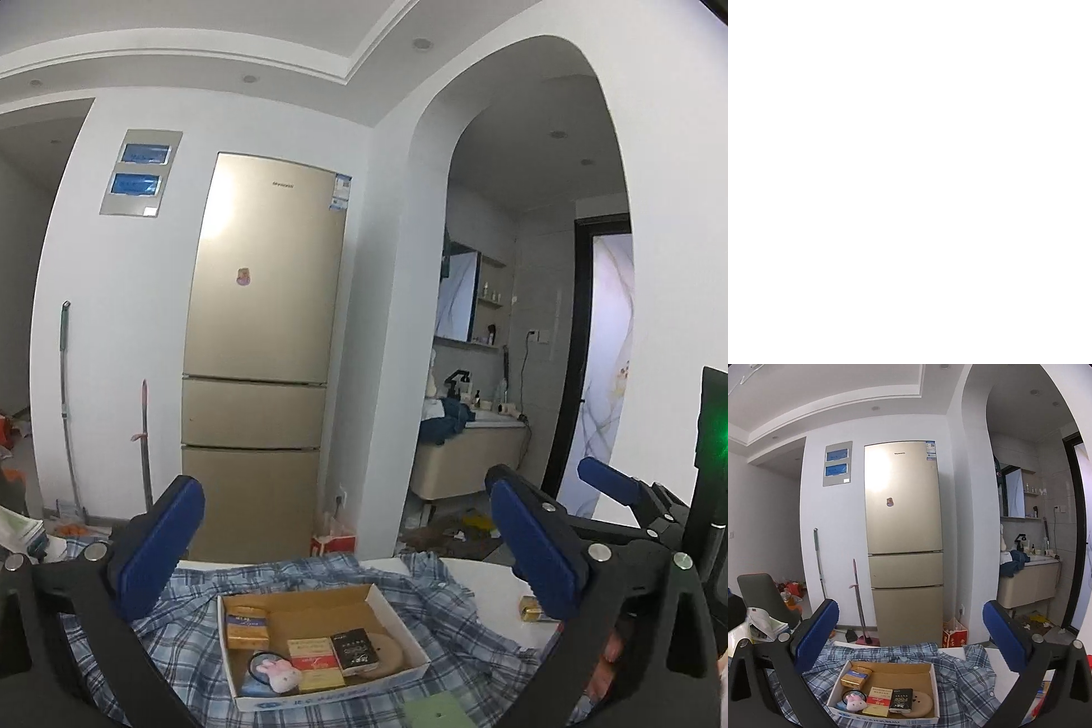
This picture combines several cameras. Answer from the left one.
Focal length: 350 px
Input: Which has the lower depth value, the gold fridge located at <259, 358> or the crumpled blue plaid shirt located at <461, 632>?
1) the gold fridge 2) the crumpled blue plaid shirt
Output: 2)
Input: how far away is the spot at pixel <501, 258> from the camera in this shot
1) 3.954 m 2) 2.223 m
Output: 2)
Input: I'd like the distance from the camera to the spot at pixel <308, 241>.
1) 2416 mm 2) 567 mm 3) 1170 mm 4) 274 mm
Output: 3)
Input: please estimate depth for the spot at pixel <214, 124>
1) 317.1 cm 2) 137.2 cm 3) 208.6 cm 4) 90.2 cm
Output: 2)
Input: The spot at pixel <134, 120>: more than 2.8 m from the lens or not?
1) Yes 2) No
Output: 2)
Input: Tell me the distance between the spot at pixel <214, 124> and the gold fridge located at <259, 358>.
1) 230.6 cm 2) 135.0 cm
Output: 2)
